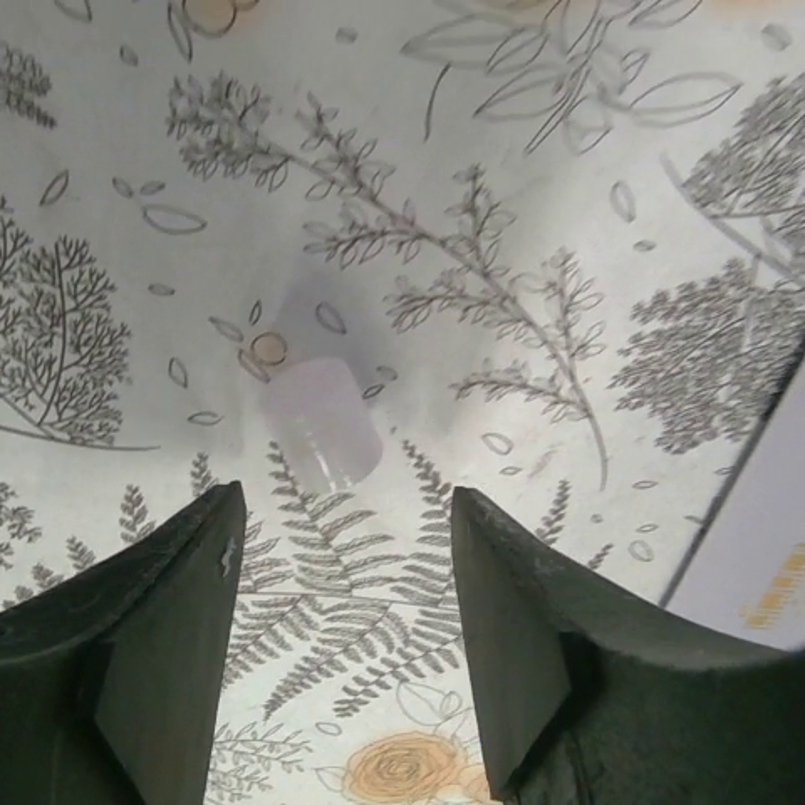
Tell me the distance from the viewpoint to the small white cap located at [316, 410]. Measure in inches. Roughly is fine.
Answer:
about 6 inches
